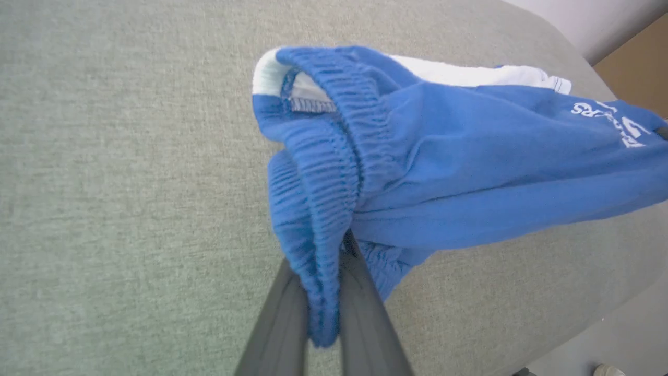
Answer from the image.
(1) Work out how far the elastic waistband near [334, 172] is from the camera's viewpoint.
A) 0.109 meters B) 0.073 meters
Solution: B
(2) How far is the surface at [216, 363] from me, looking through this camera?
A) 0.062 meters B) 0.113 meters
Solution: B
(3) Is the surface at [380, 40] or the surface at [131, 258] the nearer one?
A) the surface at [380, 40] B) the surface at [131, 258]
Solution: B
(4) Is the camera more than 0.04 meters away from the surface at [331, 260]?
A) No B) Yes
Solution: B
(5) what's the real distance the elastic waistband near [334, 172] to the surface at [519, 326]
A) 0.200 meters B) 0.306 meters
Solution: A
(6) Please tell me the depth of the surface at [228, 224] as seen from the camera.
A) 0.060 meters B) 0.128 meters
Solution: B
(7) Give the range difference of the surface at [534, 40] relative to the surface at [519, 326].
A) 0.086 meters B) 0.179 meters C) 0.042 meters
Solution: B
